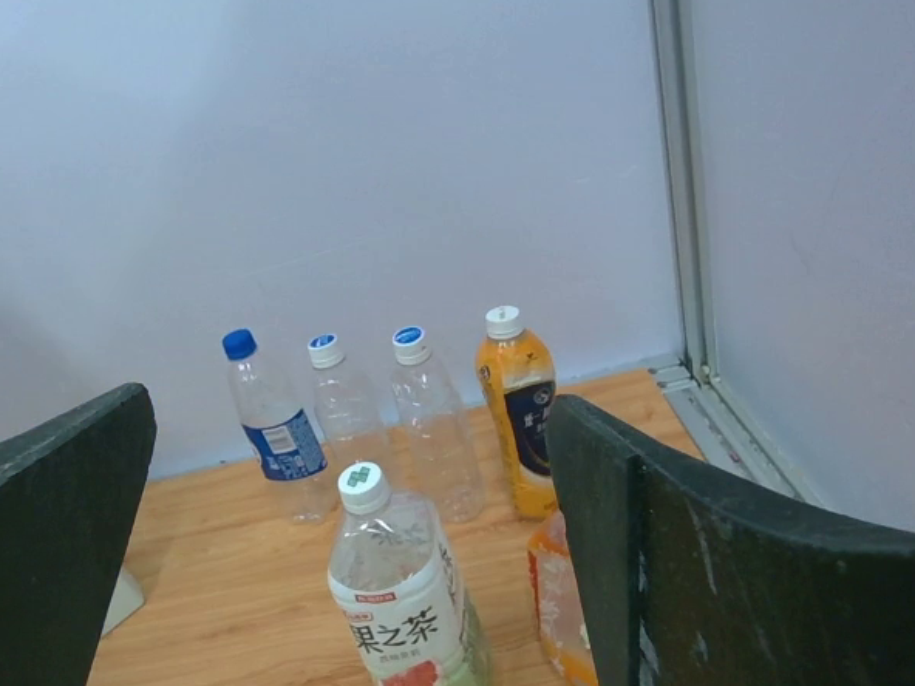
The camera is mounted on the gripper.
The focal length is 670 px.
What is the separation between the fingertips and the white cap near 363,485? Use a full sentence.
The separation between the fingertips and the white cap near 363,485 measures 10.6 inches.

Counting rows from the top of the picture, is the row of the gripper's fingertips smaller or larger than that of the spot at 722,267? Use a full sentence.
The row number is larger for the gripper's fingertips.

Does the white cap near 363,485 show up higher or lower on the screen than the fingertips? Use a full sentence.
In the image, the white cap near 363,485 appears lower than the fingertips.

